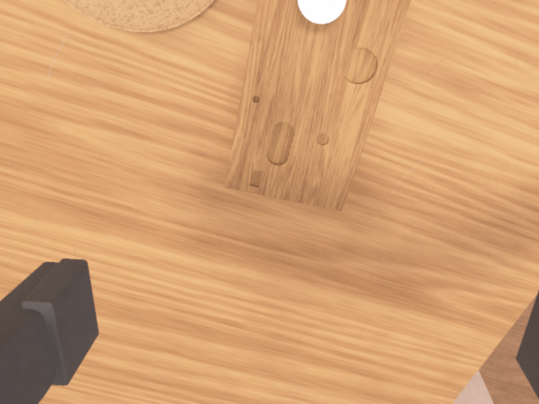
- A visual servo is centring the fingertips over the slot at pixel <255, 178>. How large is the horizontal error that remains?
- around 118 millimeters
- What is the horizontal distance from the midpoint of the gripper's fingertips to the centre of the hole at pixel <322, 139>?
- around 74 millimeters
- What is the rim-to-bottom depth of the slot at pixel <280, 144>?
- around 6 millimeters
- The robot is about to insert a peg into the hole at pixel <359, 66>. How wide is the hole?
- around 31 millimeters
